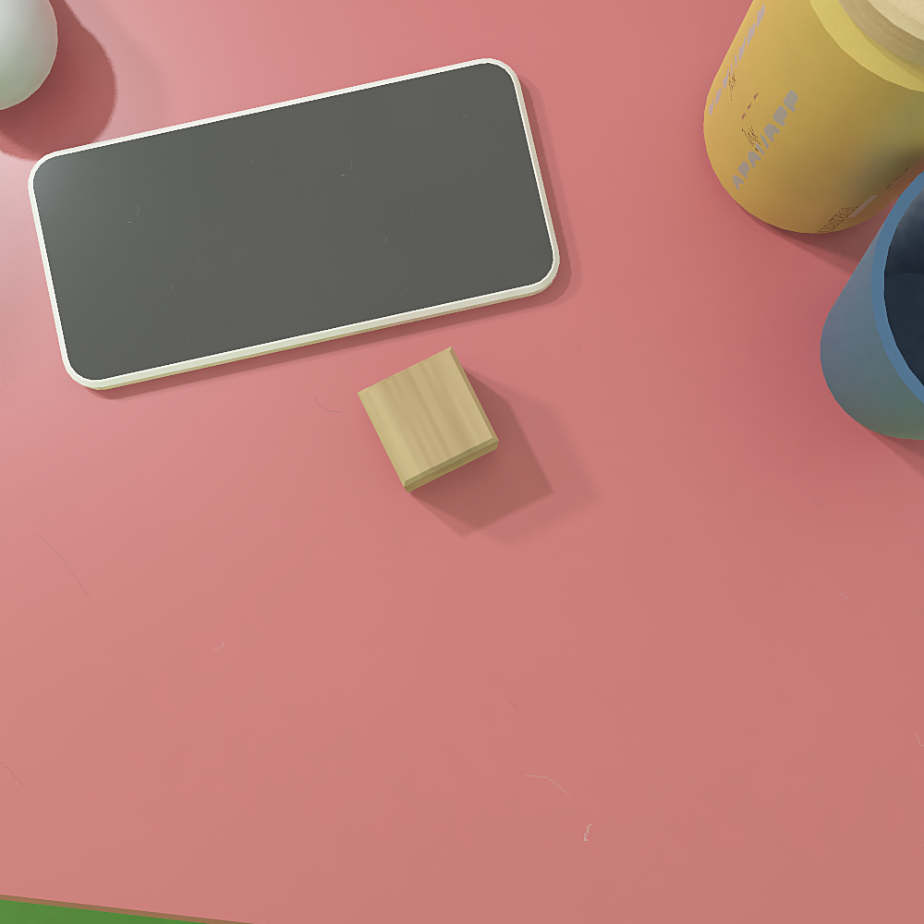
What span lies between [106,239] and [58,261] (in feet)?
0.051

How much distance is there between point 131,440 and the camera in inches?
17.07

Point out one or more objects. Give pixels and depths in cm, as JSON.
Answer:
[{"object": "block", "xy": [429, 419], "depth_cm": 40.4}]

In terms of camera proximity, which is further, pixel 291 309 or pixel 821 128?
pixel 291 309

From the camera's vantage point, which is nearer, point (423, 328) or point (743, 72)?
point (743, 72)

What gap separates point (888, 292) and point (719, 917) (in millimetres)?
191

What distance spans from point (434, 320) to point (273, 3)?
0.110 meters

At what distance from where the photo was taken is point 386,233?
1.411ft

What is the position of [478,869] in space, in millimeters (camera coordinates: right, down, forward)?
(5, 119, 423)

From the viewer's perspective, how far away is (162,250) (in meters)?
0.430

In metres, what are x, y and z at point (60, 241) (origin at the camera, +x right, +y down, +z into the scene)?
(-0.119, -0.065, 0.430)

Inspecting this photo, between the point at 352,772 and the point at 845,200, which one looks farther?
the point at 352,772

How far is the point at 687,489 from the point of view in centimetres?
43.2

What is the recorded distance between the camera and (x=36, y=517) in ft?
1.417

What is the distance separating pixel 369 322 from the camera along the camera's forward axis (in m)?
0.428

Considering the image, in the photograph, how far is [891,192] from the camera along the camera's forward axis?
395 millimetres

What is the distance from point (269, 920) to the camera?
422 mm

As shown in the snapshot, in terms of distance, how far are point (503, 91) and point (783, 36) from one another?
0.118 m
